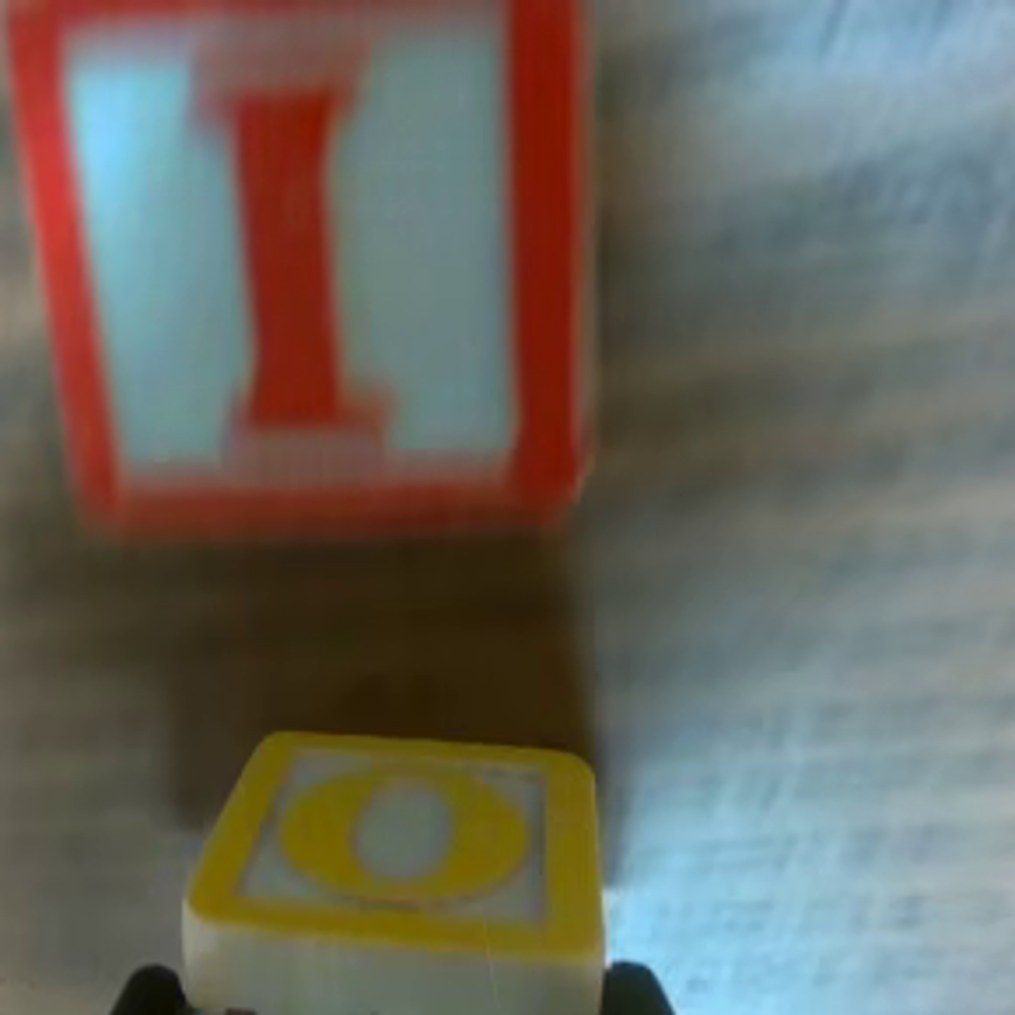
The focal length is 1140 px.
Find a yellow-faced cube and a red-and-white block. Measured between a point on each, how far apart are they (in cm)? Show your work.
Yellow-faced cube: at (390, 904), depth ≈ 7.7 cm
Red-and-white block: at (306, 159), depth ≈ 5.8 cm
Offset in the image plane ≈ 4.3 cm
Depth offset = 7.7 - 5.8 = 1.9 cm
Straight-line distance = √(offset in the image plane² + depth offset²) = √(4.3² + 1.9²) = 4.7 cm
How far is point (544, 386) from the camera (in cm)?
6.1
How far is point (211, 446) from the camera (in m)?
0.064
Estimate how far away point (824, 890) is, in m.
0.105
